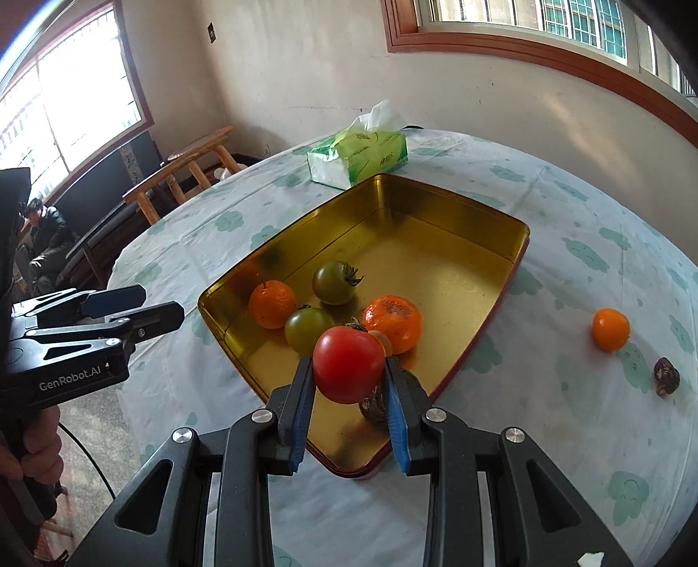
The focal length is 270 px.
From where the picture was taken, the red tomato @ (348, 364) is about 10.3 cm away.
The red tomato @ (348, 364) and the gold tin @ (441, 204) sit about 21.1 cm from each other.
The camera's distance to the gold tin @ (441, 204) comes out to 24.9 cm.
